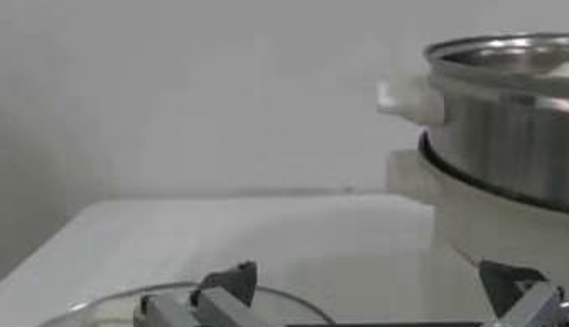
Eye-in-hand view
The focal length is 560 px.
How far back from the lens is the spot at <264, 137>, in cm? 74.2 cm
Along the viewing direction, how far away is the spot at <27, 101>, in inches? 30.1 in
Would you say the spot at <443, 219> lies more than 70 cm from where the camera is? no
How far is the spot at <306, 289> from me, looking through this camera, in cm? 52.5 cm
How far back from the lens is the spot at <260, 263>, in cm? 57.9 cm
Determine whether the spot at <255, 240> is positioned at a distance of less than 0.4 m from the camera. no
